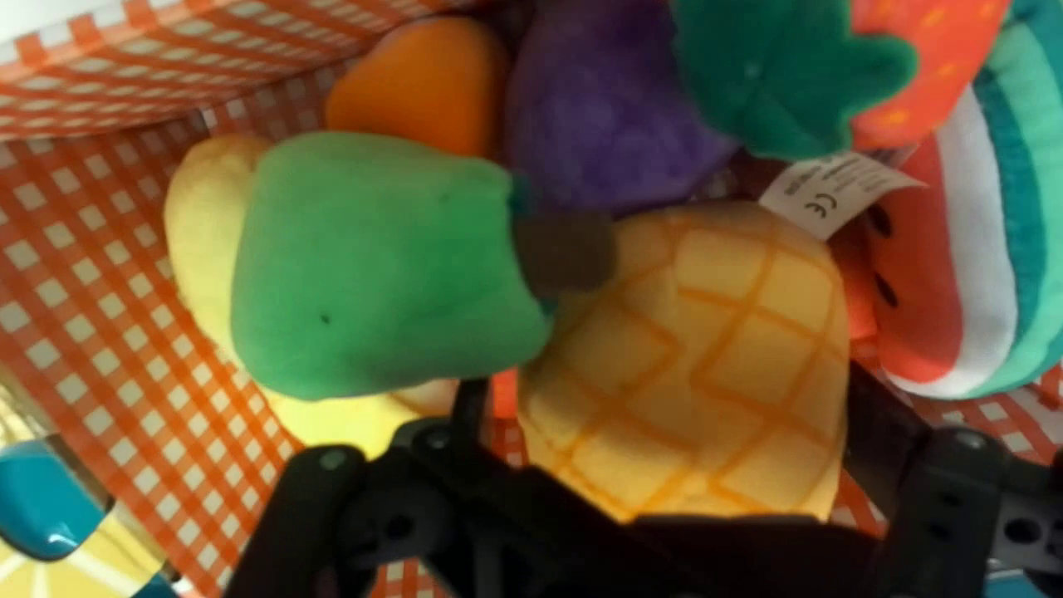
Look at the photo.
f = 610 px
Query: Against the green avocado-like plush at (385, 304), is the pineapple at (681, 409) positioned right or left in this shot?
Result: Right.
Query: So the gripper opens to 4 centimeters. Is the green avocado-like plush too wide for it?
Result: Yes.
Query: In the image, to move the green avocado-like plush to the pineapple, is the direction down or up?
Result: Down.
